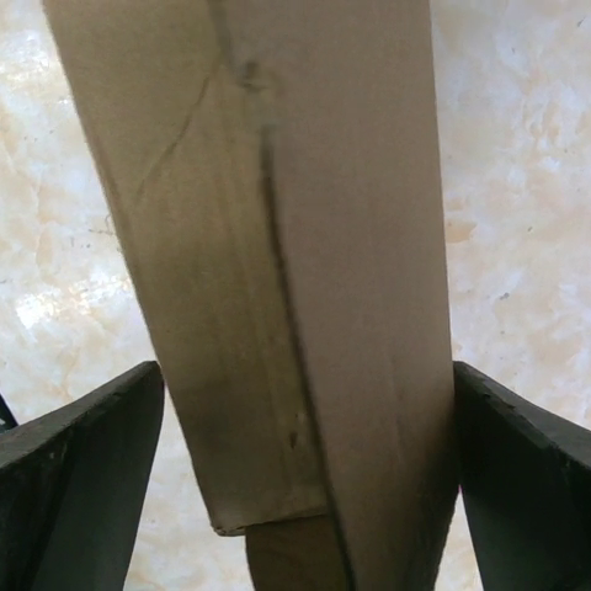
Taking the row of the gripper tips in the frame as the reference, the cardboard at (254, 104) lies above it.
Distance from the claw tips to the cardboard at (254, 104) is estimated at 89 millimeters.
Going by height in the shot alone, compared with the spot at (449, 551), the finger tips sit higher.
